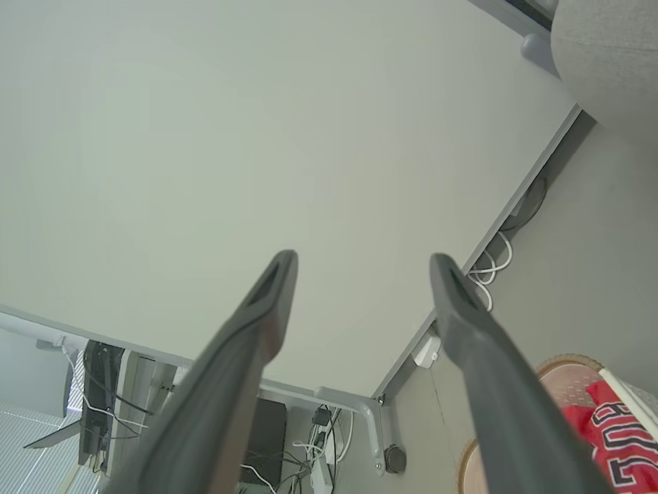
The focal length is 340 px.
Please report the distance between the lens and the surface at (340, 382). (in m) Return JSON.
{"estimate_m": 0.941}
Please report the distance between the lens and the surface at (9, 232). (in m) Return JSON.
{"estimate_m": 0.718}
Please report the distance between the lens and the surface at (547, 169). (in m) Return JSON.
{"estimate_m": 0.705}
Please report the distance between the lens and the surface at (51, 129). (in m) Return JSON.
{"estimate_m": 0.619}
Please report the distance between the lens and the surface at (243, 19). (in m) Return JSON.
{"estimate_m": 0.535}
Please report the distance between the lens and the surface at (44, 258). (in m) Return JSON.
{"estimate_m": 0.747}
